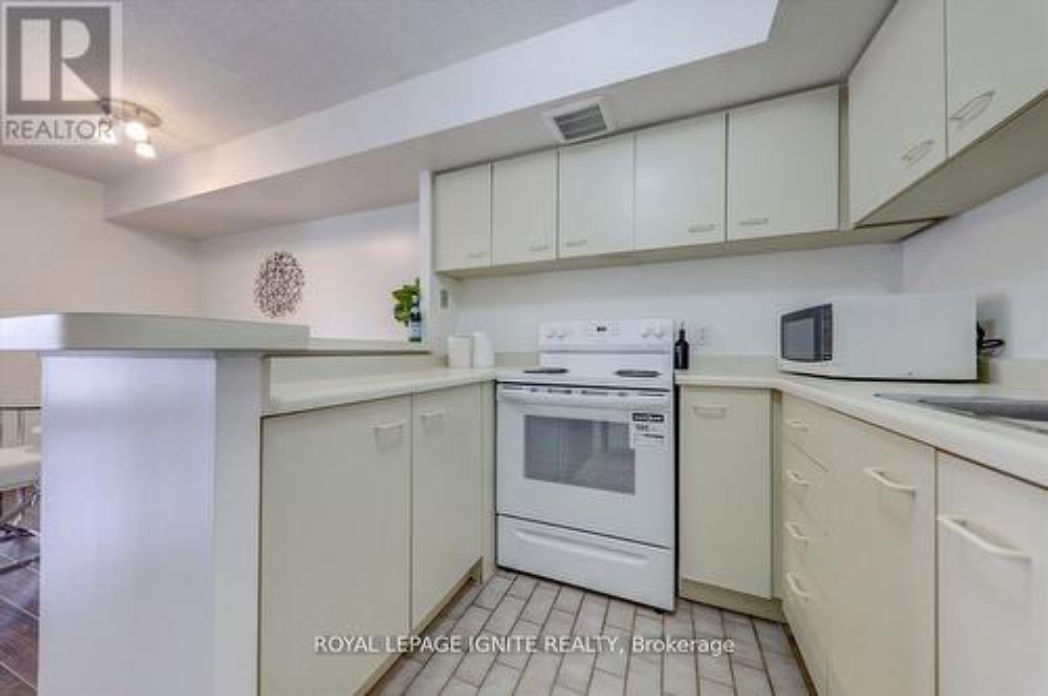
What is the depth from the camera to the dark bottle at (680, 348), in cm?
193.8
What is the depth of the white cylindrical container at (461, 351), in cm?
215.6
